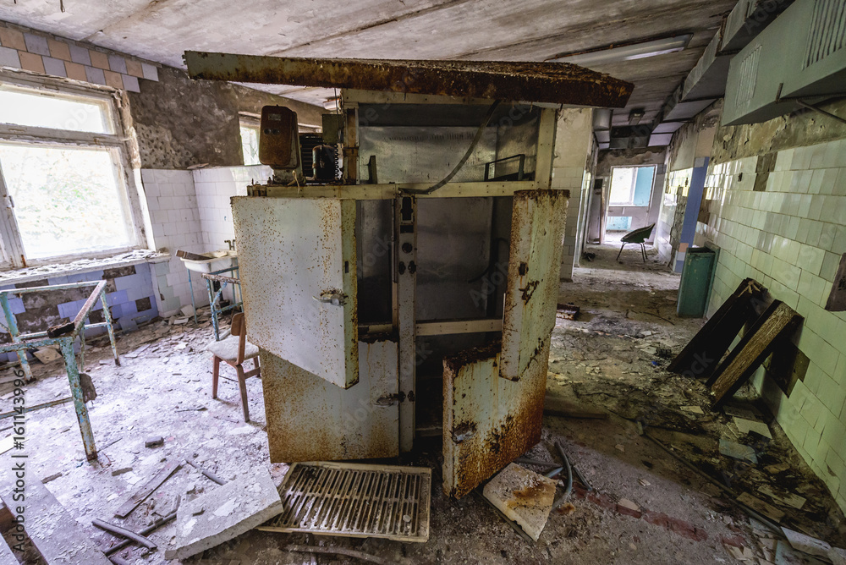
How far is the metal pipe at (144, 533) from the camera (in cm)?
183.1
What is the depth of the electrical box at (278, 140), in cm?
184.0
